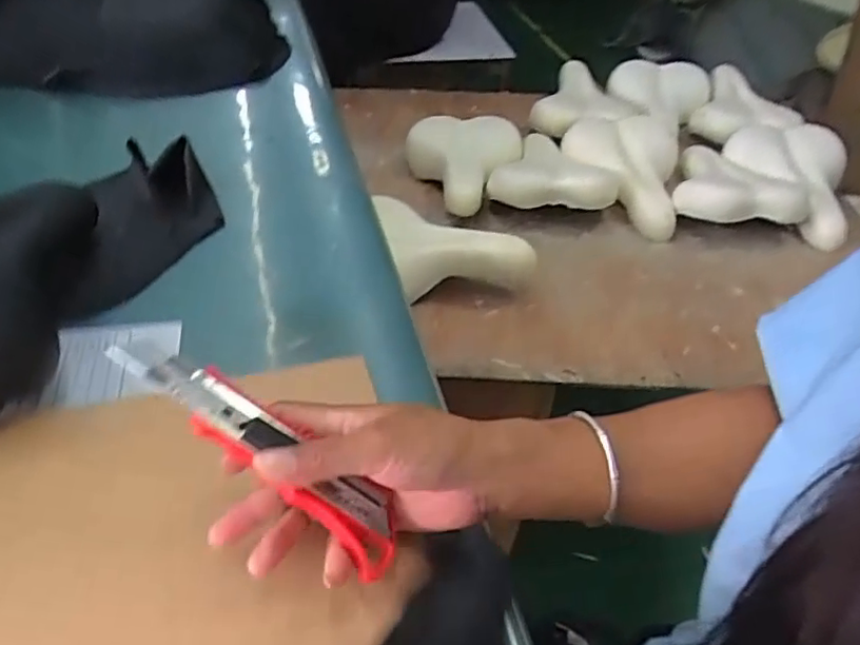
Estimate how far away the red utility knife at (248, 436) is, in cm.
33.0
